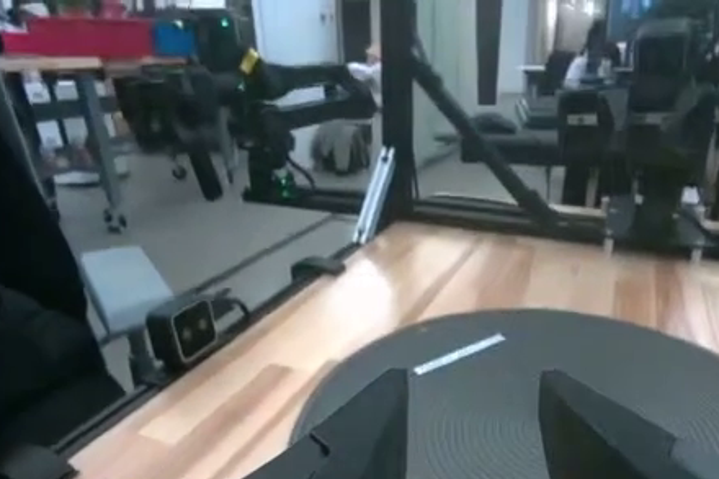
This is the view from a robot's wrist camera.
What left-right shift would put the TCP in line with the thin white strip?
A) left by 37 millimeters B) right by 37 millimeters

B) right by 37 millimeters

Along the gripper's forward direction, how far do the fingertips have left to the thin white strip?
A) 1212 millimeters B) 636 millimeters C) 333 millimeters D) 2311 millimeters

C) 333 millimeters

